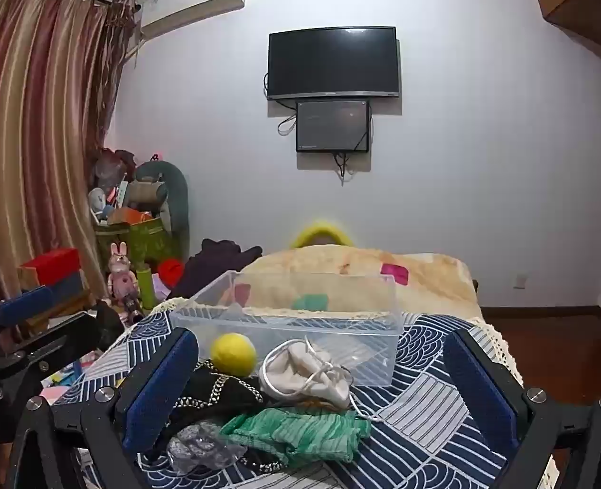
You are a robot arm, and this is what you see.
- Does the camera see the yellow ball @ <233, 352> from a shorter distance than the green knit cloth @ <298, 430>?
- Nope.
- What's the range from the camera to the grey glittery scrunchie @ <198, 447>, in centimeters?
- About 17.4 centimeters.
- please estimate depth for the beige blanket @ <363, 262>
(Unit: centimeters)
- About 87.9 centimeters.
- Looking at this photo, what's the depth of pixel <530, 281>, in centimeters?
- About 143.8 centimeters.
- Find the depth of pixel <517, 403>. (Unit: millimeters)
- About 56 millimeters.
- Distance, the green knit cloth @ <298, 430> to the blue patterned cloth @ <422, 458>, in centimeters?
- About 10.8 centimeters.
